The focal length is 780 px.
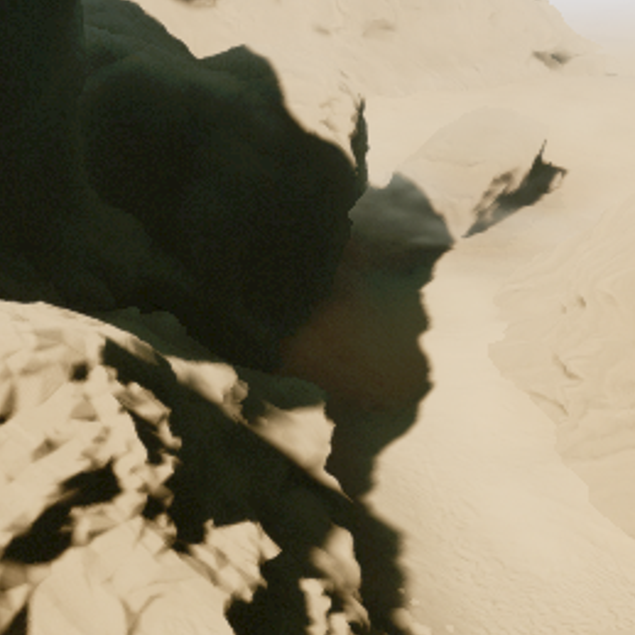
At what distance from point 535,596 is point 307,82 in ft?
90.3

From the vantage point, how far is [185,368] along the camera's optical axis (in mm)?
23987

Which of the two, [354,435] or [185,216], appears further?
[185,216]

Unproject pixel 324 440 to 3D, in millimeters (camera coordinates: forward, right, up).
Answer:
(28458, 236, -4653)

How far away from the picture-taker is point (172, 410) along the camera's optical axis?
18.9 metres

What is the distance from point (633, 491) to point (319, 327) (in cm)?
1693

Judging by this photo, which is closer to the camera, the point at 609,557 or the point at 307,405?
the point at 609,557

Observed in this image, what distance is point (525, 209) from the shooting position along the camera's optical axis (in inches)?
2109

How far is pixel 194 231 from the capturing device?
37264mm

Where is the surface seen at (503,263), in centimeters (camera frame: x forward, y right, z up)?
(4711, 1068, 267)

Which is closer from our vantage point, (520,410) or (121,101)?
(520,410)

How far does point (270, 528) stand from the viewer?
70.2 feet

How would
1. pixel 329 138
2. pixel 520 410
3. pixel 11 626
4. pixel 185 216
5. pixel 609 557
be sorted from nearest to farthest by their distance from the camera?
1. pixel 11 626
2. pixel 609 557
3. pixel 520 410
4. pixel 185 216
5. pixel 329 138

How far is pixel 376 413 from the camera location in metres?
35.8

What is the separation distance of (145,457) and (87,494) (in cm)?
157

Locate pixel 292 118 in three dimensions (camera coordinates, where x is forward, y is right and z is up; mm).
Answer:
(40445, -1293, 9193)

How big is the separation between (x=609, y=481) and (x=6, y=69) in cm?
2486

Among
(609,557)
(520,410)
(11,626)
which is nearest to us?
(11,626)

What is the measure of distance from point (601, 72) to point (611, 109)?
12.4 meters

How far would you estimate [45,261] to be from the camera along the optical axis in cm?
2955

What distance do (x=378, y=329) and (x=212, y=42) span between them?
1814 inches

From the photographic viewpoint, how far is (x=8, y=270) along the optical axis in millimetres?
27206

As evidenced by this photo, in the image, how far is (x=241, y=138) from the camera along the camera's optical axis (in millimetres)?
39282
